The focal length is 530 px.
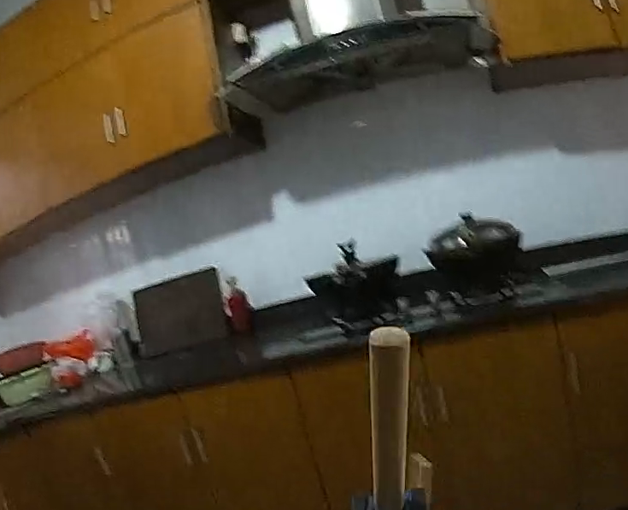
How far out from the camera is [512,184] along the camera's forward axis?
1842 millimetres

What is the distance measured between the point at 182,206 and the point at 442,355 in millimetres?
1296

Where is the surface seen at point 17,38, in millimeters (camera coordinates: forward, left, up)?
(1940, 1322, 1031)

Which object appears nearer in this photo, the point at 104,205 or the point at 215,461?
the point at 215,461

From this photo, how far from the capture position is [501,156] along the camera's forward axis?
1851mm

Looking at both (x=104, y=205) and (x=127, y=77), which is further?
(x=104, y=205)

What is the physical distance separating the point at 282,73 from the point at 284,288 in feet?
2.77

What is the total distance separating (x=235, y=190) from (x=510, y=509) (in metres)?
1.55

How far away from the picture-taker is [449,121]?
1.89 metres

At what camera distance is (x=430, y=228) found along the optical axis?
192.1 centimetres

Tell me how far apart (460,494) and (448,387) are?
341mm

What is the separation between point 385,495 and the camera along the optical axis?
0.336ft

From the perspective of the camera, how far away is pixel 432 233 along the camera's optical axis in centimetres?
191.8

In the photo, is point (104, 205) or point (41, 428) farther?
point (104, 205)

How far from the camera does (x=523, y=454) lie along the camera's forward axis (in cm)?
133.5

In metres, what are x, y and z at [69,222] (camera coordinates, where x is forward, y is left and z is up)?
(2.219, 1.104, 0.194)

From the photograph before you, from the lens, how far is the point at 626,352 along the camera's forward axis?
124.6 centimetres
